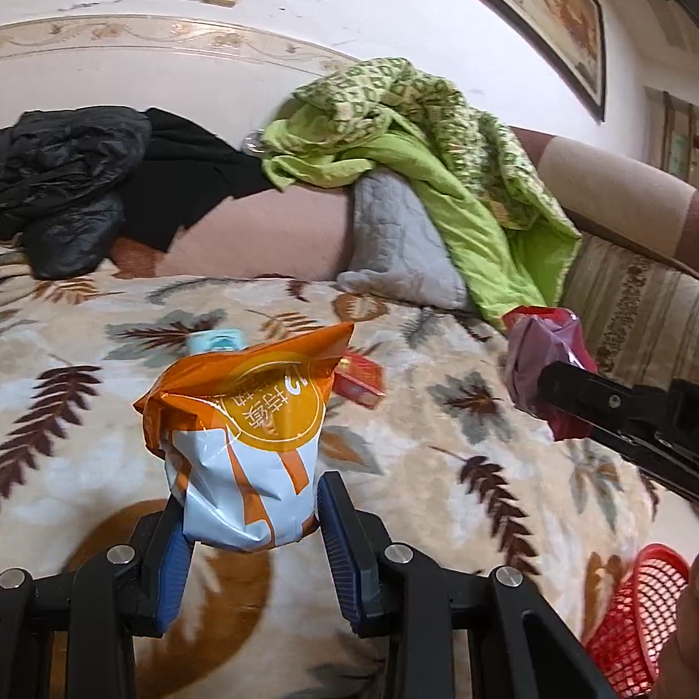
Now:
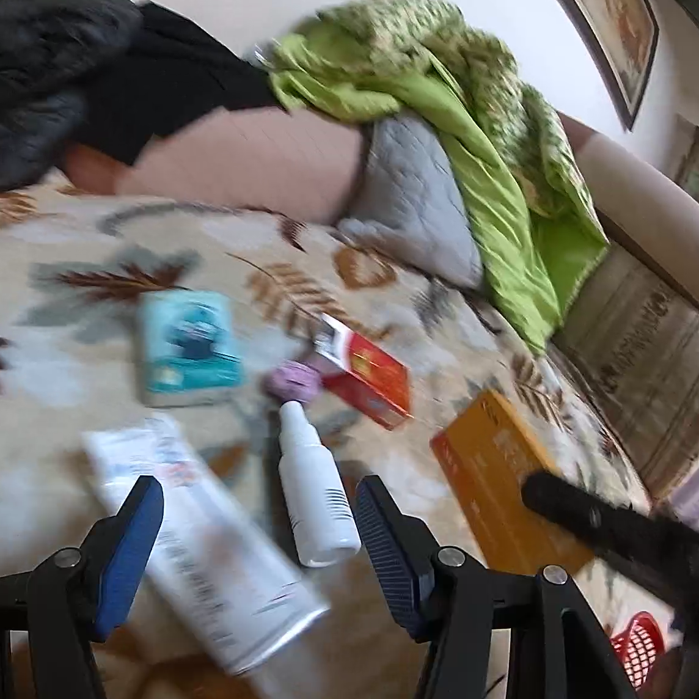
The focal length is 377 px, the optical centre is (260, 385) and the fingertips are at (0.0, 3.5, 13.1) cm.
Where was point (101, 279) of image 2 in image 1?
[157, 332]
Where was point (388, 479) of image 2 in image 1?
[368, 437]
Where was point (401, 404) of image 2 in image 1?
[377, 388]
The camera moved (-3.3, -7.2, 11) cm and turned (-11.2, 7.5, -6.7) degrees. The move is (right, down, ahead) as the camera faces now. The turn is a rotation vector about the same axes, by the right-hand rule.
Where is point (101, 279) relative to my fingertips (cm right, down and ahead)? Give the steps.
Match in image 1: (157, 332)
Lens distortion: too large to triangulate
Estimated depth ≈ 27.3 cm
Right of the camera ≈ -12.7 cm
Down from the camera ≈ -8.4 cm
Offset = (right, down, depth) - fingertips = (-12.7, -8.4, 27.3) - (0.0, 3.5, 13.1) = (-12.7, -11.9, 14.2) cm
Would the fingertips close on that exact spot? no
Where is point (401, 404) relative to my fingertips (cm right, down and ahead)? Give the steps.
Match in image 1: (377, 388)
Lens distortion: small
With the camera's turn undone = (377, 388) rotated by (11.2, -7.5, 6.7) degrees = (329, 325)
Disparity in y = 325 - 404 = -79 px
Pixels from centre = 325 - 385 = -60 px
Depth = (focal length * move down - pixels from centre * move ahead) / disparity = (377 * (-7.2) - (-60) * 11) / (-79) = (-2714.4 - (-660)) / (-79) = -2054.4 / (-79) = 26.0 cm
Right of the camera ≈ 10.2 cm
Down from the camera ≈ 1.4 cm
Offset = (right, down, depth) - fingertips = (10.2, 1.4, 26.0) - (0.0, 3.5, 13.1) = (10.2, -2.1, 12.9) cm
Would the fingertips close on that exact spot? no
